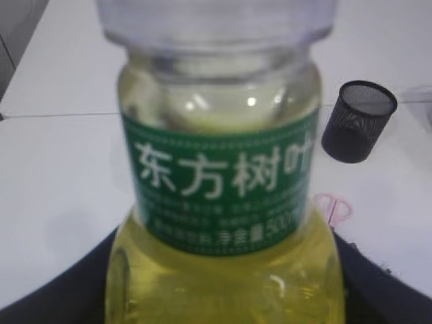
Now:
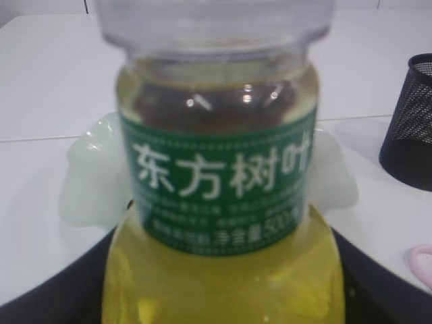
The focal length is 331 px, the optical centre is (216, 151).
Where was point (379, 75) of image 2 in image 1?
[348, 66]
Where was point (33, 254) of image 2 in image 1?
[128, 185]
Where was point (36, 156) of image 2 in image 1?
[115, 126]
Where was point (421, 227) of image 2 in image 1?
[330, 183]
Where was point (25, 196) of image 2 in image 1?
[116, 153]
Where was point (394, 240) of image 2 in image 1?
[312, 189]
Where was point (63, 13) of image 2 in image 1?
out of view
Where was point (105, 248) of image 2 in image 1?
on the gripper
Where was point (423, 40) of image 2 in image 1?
[400, 25]
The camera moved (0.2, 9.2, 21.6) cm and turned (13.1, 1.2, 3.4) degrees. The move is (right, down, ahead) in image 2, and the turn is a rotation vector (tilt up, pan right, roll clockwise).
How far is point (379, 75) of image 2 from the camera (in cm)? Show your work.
In image 1: (348, 66)
Lens distortion: small
Without the rotation = (348, 66) rotated by (-13.1, -1.2, -3.4) degrees = (333, 137)
Parallax in y = 137 - 75 = 62 px
Pixels from centre = 137 - 151 = -14 px
Depth = (focal length * move down - pixels from centre * move ahead) / parallax = (331 * 9.2 - (-14) * 21.6) / 62 = (3045.2 - (-302.4)) / 62 = 3347.6 / 62 = 54.0 cm
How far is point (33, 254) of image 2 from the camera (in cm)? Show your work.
In image 1: (128, 185)
Lens distortion: small
Without the rotation = (128, 185) rotated by (-13.1, -1.2, -3.4) degrees = (120, 271)
Parallax in x = 120 - 33 = 87 px
Pixels from centre = 120 - 216 = -96 px
Depth = (focal length * move right - pixels from centre * move ahead) / parallax = (331 * 0.2 - (-96) * 21.6) / 87 = (66.2 - (-2073.6)) / 87 = 2139.8 / 87 = 24.6 cm
